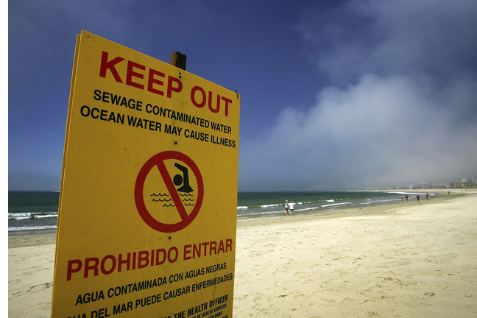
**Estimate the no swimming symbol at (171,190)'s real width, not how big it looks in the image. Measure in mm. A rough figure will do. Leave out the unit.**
220

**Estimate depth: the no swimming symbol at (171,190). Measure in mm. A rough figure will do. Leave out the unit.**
765

